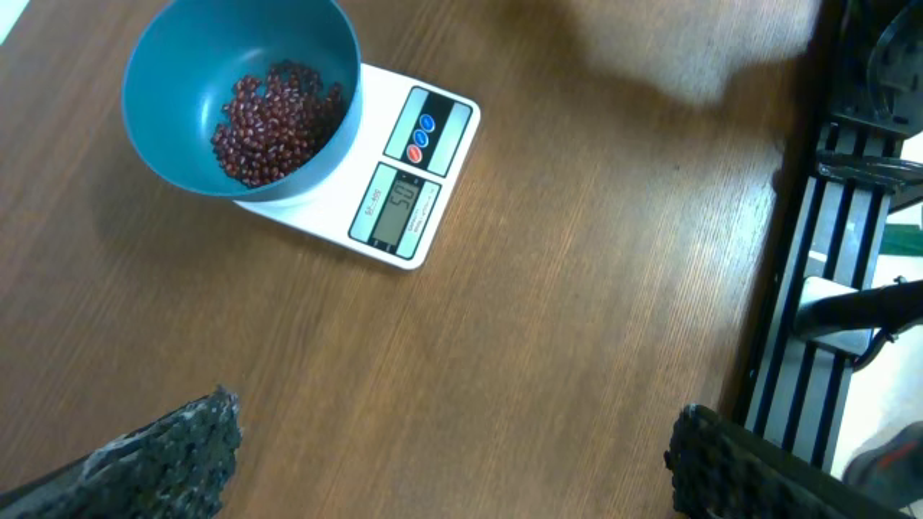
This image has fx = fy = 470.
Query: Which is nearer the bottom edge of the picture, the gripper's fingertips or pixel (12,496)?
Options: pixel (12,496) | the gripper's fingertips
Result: pixel (12,496)
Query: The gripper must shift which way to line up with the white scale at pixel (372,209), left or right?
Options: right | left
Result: left
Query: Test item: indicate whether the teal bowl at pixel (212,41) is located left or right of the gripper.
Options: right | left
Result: left
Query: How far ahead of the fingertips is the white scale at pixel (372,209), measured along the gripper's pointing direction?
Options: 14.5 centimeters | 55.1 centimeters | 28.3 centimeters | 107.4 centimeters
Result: 28.3 centimeters
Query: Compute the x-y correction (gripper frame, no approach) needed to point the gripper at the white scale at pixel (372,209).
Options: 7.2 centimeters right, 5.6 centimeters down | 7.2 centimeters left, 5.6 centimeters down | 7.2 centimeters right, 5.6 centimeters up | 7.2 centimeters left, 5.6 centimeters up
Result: 7.2 centimeters left, 5.6 centimeters down
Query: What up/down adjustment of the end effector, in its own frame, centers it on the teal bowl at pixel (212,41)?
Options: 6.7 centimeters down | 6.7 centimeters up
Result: 6.7 centimeters up
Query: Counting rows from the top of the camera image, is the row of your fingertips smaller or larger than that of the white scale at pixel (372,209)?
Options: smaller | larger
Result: larger
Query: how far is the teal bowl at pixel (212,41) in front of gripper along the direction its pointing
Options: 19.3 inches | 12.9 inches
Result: 12.9 inches
